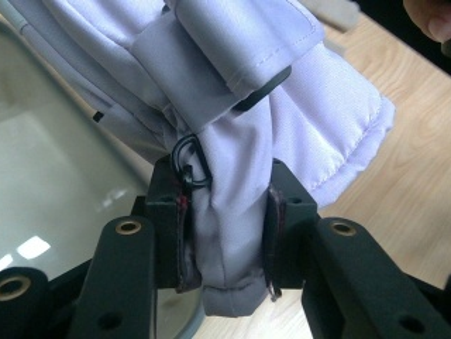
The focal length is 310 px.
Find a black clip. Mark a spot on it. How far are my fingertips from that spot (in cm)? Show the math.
Where the fingertips would meet: at (215, 190), depth ≈ 11.4 cm
Black clip: at (183, 173), depth ≈ 8.5 cm
Ahead = object depth - fingertip depth = 8.5 - 11.4 = -2.9 cm
Right of the fingertips ≈ -1.1 cm
Down from the fingertips ≈ -0.7 cm
Straight-line distance = √(ahead² + right² + down²) = √((-2.9)² + (-1.1)² + (-0.7)²) = 3.2 cm
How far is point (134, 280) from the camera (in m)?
0.056
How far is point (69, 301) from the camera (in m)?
0.065
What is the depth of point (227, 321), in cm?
23.5
